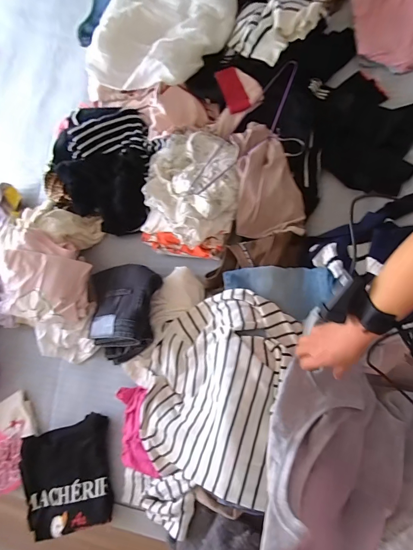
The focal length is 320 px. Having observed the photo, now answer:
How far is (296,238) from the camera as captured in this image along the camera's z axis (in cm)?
67.9

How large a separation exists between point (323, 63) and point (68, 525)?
1214 mm

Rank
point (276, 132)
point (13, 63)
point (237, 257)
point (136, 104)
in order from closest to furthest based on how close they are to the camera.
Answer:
point (237, 257), point (276, 132), point (136, 104), point (13, 63)

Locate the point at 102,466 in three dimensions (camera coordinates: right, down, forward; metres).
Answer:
(-0.231, 0.435, 0.723)

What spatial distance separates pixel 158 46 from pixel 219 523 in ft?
3.340

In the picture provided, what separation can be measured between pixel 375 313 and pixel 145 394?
0.524 meters

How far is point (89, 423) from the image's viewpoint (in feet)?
2.502

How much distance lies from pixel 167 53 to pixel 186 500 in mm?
958

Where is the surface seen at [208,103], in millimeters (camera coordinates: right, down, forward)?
(10, -412, 815)

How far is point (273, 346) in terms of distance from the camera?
23.36 inches

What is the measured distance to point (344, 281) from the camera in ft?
1.385

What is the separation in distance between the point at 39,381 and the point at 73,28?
3.556 ft

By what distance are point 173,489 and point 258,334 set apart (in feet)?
1.163

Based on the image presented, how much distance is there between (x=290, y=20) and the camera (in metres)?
0.773

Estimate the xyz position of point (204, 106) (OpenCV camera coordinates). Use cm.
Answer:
(0.0, -40.6, 81.8)

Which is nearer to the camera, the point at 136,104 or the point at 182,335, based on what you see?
the point at 182,335

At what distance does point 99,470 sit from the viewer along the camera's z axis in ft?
2.368

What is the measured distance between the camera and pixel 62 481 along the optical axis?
2.429 feet

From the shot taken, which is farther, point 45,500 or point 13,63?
point 13,63

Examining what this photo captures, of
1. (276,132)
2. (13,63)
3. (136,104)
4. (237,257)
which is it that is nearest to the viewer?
(237,257)

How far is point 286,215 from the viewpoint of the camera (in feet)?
2.306

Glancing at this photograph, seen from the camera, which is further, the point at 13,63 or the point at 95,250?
the point at 13,63

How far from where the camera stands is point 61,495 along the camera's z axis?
72.3 centimetres
